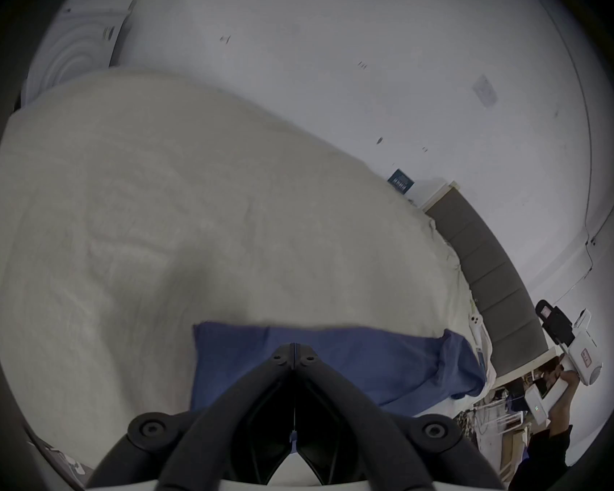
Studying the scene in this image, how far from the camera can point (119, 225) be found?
174 millimetres

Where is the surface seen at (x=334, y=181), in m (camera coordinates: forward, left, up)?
(0.602, -0.085, 0.194)

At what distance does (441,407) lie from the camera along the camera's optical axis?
0.975 feet

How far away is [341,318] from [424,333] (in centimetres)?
27.6

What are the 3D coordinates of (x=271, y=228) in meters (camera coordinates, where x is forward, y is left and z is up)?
(0.319, 0.056, 0.027)

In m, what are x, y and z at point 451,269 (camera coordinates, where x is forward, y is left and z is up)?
(0.831, -0.697, -0.106)

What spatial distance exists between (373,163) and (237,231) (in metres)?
1.10

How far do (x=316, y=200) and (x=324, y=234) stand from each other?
0.10 m

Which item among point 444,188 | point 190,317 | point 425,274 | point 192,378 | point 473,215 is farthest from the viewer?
point 444,188

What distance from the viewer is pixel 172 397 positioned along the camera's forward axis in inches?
4.66

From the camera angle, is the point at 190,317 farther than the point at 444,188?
No

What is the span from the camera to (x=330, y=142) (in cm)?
103.5

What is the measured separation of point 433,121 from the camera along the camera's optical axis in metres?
0.92

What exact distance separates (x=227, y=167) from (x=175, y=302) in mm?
274

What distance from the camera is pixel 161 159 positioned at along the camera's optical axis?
0.880ft

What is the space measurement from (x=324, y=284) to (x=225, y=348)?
181 millimetres

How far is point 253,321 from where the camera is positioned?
0.21 m

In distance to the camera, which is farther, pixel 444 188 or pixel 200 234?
pixel 444 188

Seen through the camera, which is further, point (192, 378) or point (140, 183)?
point (140, 183)

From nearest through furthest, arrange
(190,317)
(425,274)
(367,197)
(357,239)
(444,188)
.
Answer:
1. (190,317)
2. (357,239)
3. (425,274)
4. (367,197)
5. (444,188)

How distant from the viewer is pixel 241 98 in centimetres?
77.4

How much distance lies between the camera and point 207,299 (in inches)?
7.72

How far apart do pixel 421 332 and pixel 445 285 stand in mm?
377
